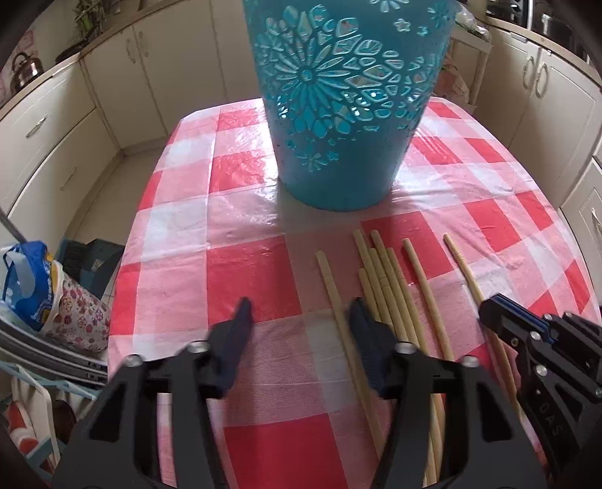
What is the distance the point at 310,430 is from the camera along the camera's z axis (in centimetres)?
8.9

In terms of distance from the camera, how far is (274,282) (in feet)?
0.455

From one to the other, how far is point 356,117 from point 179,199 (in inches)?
6.21

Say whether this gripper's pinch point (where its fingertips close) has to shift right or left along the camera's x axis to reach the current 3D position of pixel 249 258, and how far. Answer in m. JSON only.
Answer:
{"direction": "left", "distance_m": 0.032}

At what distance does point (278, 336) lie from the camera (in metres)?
0.120

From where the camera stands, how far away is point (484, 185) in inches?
7.47

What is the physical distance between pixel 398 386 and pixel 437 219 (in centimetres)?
14.7

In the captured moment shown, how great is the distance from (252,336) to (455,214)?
0.186m

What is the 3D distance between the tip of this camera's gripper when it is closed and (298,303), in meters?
0.001

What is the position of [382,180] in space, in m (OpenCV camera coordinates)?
(0.058, -0.045, 0.150)

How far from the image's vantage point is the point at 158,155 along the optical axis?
993mm

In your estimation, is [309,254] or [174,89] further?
[174,89]

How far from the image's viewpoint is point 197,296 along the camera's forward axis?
5.22 inches

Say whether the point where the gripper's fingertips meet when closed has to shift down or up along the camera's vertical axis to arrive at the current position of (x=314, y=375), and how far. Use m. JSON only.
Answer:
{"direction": "down", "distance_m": 0.033}

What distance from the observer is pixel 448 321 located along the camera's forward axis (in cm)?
11.8

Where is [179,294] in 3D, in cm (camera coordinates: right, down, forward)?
(-7.7, 3.2, 13.3)

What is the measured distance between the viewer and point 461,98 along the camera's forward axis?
22.28 inches

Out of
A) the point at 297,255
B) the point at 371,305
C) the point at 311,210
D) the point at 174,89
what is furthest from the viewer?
the point at 174,89

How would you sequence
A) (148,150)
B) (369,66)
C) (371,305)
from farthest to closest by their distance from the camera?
(148,150)
(371,305)
(369,66)

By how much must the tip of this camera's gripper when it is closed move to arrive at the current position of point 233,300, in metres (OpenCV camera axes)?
(-0.039, -0.001, 0.001)

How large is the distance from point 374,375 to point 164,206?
0.652 feet

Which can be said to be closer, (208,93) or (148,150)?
(208,93)

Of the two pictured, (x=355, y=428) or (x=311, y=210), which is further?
(x=311, y=210)

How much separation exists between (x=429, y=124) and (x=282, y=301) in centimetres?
30.7

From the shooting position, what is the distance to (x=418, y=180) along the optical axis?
0.190 metres

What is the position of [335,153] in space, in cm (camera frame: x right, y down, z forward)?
(2.1, -5.2, 12.6)

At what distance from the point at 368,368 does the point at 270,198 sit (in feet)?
0.456
